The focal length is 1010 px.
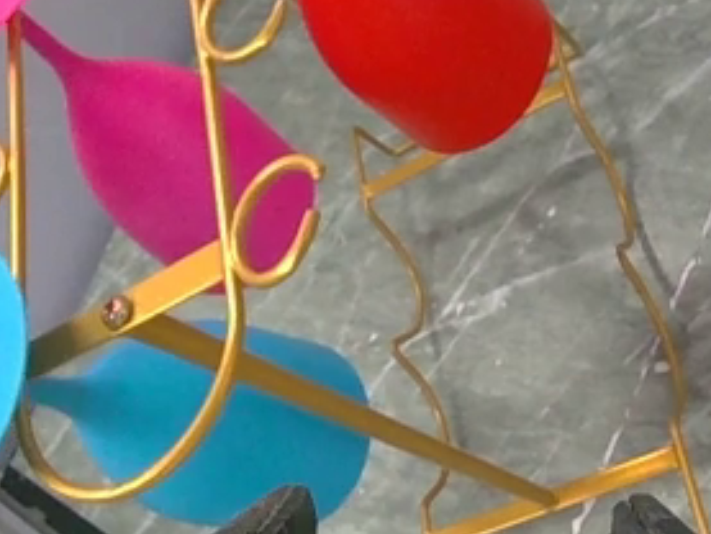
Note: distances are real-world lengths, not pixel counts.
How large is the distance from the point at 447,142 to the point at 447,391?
0.219m

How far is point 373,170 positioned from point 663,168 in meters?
0.218

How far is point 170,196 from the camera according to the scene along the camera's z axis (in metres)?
0.438

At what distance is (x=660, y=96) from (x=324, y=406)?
0.346 metres

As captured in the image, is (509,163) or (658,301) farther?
(509,163)

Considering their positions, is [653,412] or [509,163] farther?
[509,163]

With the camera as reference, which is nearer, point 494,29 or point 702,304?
point 494,29

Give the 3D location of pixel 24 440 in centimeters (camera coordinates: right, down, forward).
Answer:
(-8.6, 4.6, 27.6)

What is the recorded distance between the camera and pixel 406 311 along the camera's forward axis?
0.658 meters

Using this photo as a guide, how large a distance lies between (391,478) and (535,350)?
0.399 ft

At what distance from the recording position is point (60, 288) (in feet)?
2.978

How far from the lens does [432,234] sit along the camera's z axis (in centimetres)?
66.6

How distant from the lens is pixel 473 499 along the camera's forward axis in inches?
22.74

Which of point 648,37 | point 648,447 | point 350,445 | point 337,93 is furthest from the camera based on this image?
point 337,93

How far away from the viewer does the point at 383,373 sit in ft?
2.135

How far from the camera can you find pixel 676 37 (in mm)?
603

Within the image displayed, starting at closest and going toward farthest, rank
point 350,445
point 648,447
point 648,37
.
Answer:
point 350,445, point 648,447, point 648,37

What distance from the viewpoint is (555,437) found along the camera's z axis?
55.8 cm

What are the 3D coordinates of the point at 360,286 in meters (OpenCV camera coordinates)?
(0.005, 0.014, 0.690)

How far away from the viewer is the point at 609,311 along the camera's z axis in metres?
0.565

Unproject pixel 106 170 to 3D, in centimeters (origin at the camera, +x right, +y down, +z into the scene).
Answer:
(-9.9, -3.8, 43.5)

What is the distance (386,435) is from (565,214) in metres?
0.272

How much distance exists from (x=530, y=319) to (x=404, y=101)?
0.726 feet
